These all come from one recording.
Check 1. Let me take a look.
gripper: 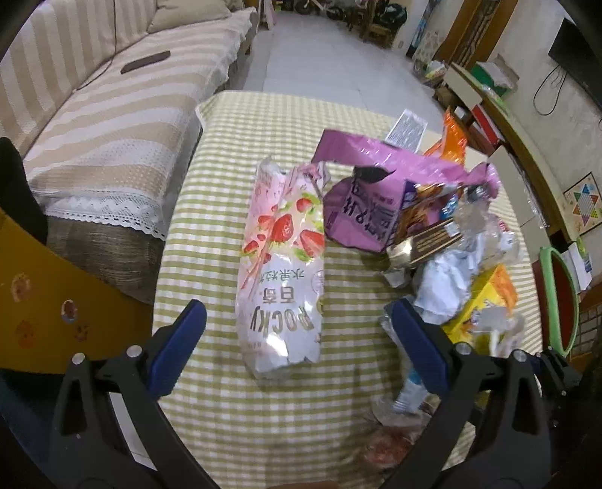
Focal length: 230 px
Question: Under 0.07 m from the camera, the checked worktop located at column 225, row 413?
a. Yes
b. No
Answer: b.

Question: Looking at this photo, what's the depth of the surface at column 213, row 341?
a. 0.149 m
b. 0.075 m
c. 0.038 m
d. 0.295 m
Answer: a.

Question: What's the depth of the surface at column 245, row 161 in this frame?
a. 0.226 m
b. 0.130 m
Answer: a.

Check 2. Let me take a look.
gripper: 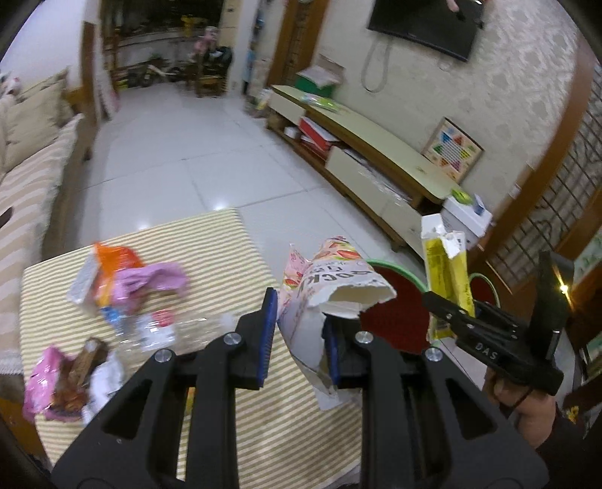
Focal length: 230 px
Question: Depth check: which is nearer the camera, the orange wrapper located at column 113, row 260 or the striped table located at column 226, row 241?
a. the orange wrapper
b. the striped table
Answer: a.

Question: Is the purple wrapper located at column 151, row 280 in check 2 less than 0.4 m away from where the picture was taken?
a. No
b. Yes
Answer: b.

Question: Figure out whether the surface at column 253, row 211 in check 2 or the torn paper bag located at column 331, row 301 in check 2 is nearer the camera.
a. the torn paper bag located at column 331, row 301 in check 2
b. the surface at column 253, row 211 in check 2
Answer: a.

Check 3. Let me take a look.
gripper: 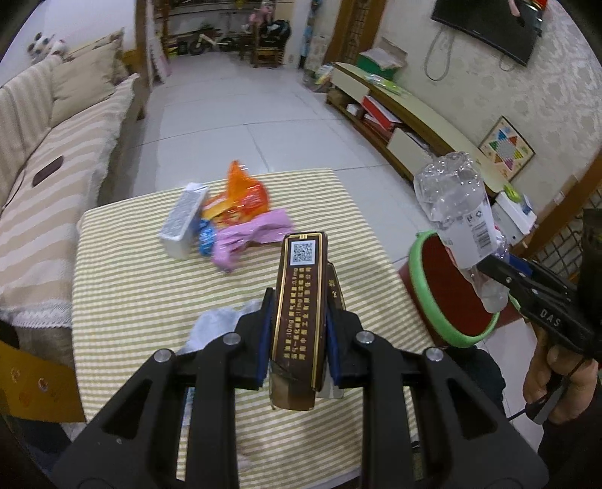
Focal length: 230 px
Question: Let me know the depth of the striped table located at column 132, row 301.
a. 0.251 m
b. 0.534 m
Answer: a.

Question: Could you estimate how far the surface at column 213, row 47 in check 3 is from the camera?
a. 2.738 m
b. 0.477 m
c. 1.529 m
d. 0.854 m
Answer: a.

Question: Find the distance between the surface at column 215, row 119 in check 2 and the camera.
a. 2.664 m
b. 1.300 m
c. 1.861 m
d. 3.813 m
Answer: c.

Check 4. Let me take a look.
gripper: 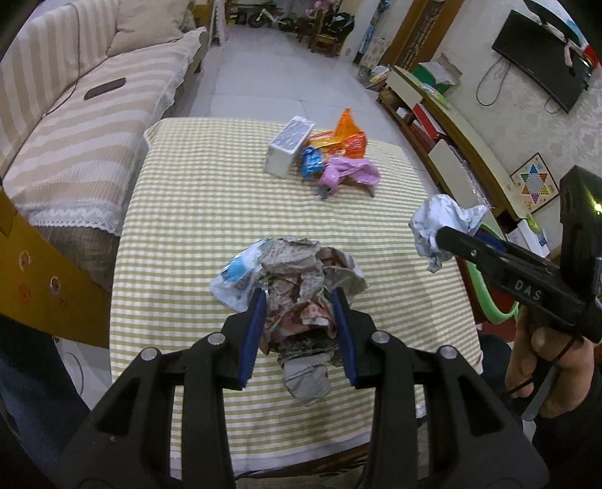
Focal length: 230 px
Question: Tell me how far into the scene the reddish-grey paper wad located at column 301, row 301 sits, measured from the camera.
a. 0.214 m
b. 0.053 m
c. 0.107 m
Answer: c.

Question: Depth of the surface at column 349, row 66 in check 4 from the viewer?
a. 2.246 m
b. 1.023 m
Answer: a.

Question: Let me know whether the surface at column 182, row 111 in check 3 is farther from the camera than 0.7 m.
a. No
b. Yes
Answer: b.

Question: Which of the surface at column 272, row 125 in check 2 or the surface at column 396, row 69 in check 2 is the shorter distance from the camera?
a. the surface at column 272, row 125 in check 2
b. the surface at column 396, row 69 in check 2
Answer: b.

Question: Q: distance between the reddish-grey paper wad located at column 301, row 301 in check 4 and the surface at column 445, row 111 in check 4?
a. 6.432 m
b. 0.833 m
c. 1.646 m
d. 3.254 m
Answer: c.

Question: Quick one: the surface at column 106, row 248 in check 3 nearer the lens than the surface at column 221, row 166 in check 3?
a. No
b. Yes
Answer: b.

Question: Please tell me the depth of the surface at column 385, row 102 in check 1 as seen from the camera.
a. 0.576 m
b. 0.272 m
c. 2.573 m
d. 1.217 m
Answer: d.

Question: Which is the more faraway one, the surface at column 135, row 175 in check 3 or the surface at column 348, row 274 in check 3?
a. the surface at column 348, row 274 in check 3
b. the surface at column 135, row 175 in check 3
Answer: b.

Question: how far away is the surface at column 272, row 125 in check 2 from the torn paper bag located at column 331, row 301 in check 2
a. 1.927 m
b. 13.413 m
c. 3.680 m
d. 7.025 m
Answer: a.

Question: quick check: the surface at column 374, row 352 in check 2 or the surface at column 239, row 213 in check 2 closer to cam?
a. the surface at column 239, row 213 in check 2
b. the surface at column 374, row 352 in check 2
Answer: b.

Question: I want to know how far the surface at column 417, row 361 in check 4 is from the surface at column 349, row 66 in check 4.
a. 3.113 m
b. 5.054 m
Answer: a.

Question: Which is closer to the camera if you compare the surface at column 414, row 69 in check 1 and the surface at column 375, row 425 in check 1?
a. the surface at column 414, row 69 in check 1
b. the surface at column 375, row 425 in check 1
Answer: b.

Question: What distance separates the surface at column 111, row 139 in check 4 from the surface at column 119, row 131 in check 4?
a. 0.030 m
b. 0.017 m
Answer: a.

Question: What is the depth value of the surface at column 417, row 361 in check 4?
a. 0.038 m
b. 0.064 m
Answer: b.

